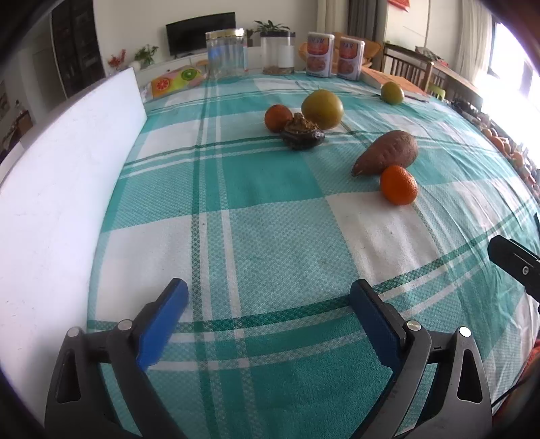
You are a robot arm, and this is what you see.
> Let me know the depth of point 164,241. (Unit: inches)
5.2 in
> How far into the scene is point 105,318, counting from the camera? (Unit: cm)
9.6 cm
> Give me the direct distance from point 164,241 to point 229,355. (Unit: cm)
8.7 cm
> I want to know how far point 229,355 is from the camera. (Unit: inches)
3.6 in
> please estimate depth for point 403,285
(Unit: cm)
11.0 cm
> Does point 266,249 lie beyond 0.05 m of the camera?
yes
